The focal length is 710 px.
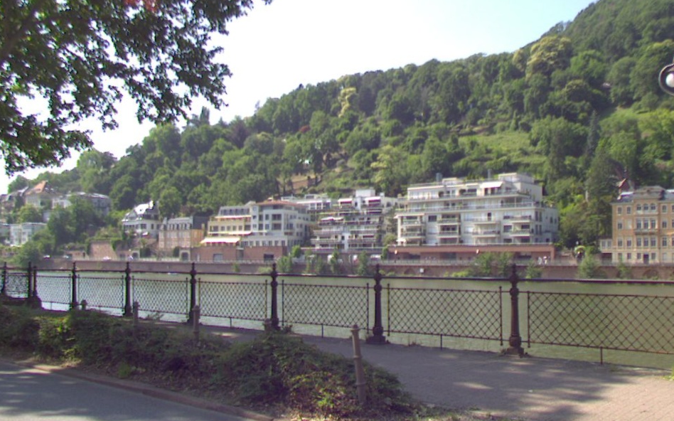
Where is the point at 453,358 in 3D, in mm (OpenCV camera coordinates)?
(1664, 2052, 10030)

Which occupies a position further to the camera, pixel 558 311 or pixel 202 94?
pixel 202 94

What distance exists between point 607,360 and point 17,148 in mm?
29294

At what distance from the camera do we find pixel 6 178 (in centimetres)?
3270

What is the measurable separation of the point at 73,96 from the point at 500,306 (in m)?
20.4

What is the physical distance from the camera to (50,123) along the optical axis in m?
28.9

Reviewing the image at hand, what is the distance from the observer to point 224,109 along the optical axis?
22283 millimetres

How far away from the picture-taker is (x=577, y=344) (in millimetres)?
9479

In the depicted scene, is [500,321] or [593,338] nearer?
[593,338]

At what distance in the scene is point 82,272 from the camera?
17970 mm

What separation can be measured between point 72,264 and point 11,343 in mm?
7060

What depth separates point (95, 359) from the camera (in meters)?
9.69

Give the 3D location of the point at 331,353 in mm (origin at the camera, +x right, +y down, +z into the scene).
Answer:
(-79, 2135, 10856)

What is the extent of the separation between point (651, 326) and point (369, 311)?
14.9 feet

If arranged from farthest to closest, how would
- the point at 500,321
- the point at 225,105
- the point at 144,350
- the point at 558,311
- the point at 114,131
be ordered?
the point at 114,131 > the point at 225,105 > the point at 500,321 > the point at 558,311 > the point at 144,350

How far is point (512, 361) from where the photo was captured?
32.0ft

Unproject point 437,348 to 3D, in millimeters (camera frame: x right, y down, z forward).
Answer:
(1614, 2151, 11363)

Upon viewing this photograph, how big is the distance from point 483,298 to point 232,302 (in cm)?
583

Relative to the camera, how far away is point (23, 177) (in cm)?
3346

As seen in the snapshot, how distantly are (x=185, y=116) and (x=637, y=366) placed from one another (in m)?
17.7

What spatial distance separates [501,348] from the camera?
10582 mm

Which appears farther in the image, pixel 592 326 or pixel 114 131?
pixel 114 131

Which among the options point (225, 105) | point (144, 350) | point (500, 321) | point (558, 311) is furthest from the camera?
point (225, 105)
